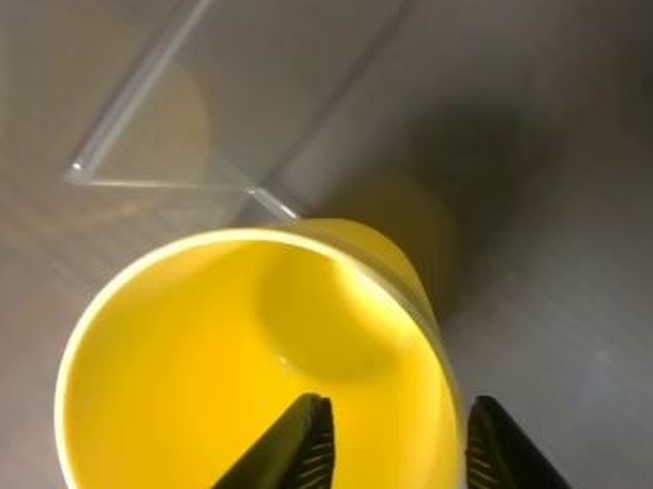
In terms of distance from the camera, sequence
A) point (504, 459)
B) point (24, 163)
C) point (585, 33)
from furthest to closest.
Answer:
point (24, 163)
point (585, 33)
point (504, 459)

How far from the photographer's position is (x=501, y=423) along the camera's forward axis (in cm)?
8.2

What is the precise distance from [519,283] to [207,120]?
0.114 meters

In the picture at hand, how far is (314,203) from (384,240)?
0.026m

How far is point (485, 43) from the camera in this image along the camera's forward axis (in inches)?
6.72

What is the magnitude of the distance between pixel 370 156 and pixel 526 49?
0.190ft

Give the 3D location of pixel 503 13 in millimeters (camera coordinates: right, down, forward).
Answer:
(53, -70, 168)

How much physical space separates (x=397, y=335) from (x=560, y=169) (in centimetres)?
7.4

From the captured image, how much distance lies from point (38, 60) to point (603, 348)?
0.209 meters

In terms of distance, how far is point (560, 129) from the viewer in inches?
6.72

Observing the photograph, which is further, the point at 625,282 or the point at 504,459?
the point at 625,282

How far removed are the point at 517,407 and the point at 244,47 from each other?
0.148 metres

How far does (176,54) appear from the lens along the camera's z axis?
0.631ft

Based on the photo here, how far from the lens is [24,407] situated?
23.1 cm

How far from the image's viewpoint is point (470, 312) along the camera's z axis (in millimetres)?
188

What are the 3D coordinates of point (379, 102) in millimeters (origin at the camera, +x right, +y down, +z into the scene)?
(17, -45, 181)

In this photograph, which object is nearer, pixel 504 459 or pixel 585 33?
pixel 504 459

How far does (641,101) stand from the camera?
0.538 feet

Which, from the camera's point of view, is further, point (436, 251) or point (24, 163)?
point (24, 163)

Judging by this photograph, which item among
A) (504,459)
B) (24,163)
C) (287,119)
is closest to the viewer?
(504,459)

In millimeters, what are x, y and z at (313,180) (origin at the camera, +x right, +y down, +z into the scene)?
(-4, -21, 190)

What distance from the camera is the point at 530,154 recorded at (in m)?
0.174

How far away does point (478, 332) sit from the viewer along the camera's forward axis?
0.188 meters
